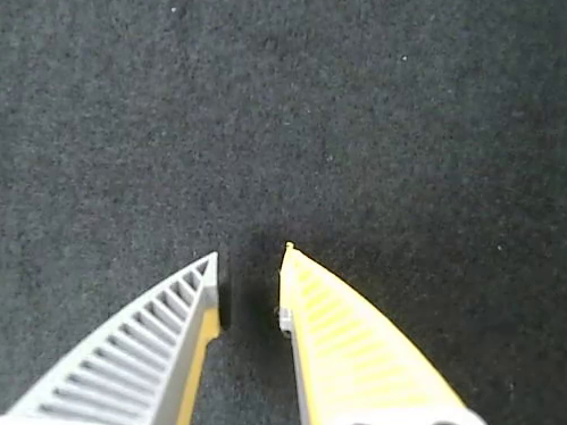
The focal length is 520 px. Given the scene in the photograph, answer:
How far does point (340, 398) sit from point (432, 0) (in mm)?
104

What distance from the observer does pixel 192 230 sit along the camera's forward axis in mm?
138

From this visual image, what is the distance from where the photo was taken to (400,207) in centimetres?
13.2

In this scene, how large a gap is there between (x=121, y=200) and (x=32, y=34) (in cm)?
5.3

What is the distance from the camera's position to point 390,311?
0.440 ft

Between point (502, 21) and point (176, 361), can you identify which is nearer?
point (176, 361)

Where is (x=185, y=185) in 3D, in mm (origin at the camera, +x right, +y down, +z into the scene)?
(-26, -7, 137)

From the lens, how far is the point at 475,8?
137 millimetres

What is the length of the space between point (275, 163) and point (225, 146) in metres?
0.01

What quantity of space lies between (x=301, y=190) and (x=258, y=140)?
17mm

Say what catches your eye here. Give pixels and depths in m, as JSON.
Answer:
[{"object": "black cloth table", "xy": [263, 58], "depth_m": 0.135}]

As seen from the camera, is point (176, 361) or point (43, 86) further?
point (43, 86)

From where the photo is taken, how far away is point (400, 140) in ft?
0.43

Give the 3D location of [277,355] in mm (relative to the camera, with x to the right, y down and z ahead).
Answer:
(-2, 40, 149)

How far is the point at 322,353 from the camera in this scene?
92 millimetres

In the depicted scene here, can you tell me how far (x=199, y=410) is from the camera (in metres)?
0.15

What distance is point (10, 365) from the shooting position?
0.15 meters
